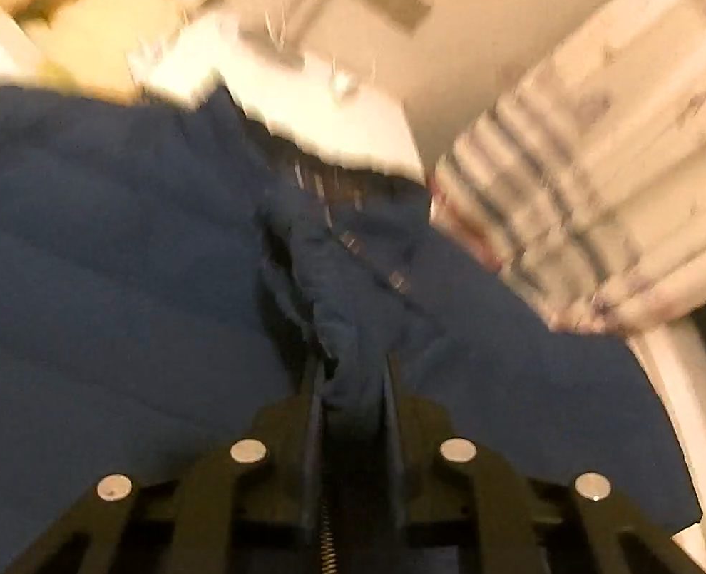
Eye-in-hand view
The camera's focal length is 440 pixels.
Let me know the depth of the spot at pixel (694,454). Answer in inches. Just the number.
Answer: 16.6
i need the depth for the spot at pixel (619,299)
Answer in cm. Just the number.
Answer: 50.5
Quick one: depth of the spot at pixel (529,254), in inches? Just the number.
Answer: 29.3
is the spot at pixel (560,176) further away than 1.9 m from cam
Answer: No
